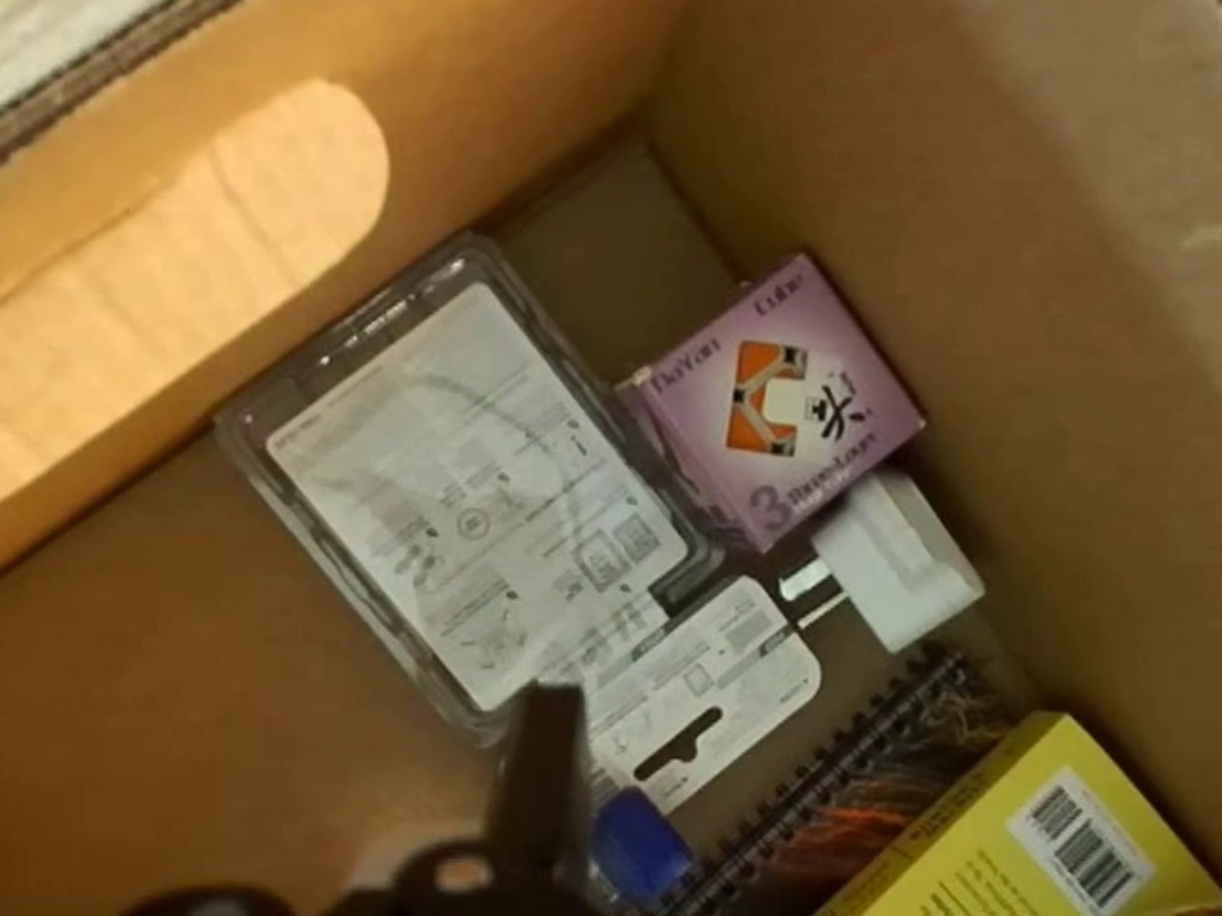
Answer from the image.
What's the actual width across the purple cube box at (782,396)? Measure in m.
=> I'd say 0.065 m.
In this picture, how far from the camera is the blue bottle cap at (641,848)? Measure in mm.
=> It's about 395 mm away.
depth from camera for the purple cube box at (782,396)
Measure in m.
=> Close to 0.389 m.
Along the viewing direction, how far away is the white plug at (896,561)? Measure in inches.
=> About 15.9 in.
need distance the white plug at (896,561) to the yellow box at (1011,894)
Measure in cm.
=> Straight line: 11.3 cm.
